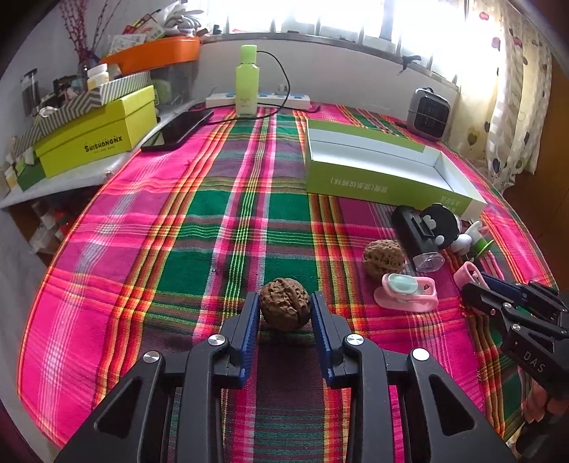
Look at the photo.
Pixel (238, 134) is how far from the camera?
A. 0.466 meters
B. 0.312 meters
B
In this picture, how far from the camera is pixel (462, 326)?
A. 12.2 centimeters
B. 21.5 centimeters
A
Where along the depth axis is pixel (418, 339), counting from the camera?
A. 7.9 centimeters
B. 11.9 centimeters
B
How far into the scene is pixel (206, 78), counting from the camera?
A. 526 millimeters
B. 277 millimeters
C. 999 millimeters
A
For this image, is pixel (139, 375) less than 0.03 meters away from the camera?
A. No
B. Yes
A
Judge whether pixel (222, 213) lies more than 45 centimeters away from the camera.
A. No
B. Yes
A
